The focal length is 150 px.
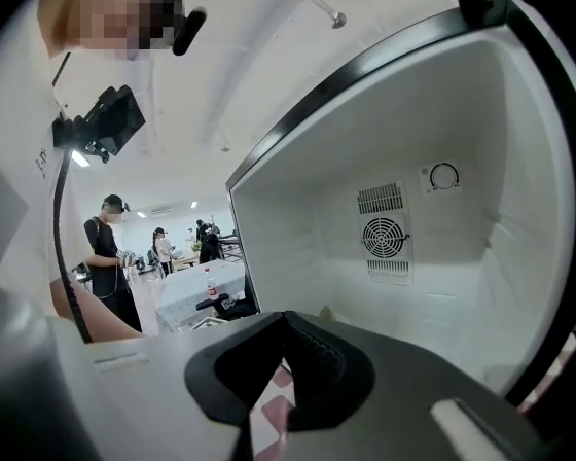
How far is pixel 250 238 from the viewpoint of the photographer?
1.064 feet

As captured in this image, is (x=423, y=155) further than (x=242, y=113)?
No

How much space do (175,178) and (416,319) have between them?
498.2 centimetres

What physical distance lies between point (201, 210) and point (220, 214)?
0.64m

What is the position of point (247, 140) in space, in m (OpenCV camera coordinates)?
(-1.152, -2.587, 4.074)

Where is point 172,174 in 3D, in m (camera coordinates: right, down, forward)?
(-3.103, -1.549, 3.529)

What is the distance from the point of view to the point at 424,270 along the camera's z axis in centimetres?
23.2

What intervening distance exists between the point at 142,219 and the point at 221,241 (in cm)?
403.9

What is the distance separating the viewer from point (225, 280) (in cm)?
118.5

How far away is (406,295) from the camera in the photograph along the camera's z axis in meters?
0.26

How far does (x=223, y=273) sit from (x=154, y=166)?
13.254 ft

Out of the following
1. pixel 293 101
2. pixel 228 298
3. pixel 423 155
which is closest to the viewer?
pixel 423 155

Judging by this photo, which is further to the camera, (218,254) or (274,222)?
(218,254)

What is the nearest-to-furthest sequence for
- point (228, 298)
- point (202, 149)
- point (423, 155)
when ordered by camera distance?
point (423, 155)
point (228, 298)
point (202, 149)

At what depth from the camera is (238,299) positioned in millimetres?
1166

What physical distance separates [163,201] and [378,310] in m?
4.88

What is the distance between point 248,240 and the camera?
32.2cm

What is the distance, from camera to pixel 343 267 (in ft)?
1.26

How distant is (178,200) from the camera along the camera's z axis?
12.200ft

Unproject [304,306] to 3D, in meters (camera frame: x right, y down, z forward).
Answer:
(0.047, 0.209, 0.400)

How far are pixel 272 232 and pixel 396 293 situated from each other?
1.018ft

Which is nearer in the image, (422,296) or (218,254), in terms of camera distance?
(422,296)

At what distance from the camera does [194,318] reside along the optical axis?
0.98 meters
